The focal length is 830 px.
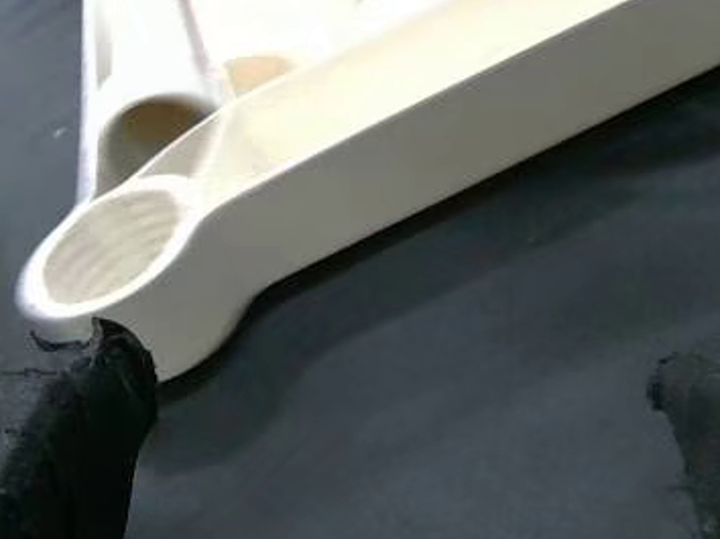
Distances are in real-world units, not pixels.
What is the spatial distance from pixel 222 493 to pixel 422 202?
0.298 feet

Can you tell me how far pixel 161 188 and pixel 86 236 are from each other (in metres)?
0.025

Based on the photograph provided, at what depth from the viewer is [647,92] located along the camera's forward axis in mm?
222

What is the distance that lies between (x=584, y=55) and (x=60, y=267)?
0.476ft

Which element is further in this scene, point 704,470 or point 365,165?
point 365,165

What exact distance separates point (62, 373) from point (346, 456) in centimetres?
10.9

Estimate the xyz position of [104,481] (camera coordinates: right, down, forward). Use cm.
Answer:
(-2.6, 2.2, 8.6)

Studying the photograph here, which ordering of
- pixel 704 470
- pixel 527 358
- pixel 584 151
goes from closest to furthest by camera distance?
pixel 704 470 < pixel 527 358 < pixel 584 151

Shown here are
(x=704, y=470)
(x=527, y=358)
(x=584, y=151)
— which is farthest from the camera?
(x=584, y=151)

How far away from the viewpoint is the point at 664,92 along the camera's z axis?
0.752ft

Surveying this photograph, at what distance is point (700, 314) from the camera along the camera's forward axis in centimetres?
17.4

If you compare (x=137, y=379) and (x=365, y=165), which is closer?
(x=137, y=379)

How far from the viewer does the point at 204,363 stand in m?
0.226

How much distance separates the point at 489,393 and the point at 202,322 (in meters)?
0.078

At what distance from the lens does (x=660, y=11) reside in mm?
207

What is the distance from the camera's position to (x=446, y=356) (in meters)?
0.194

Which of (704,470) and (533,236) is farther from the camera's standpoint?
(533,236)

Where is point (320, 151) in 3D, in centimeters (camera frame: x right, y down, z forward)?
(-1.0, -2.9, 20.4)

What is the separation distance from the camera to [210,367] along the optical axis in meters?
0.224

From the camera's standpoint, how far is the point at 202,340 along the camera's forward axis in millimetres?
219

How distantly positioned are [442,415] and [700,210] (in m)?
0.078

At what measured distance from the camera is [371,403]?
0.193 metres

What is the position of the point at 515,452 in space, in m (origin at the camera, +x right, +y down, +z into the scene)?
(0.032, 0.037, 0.169)
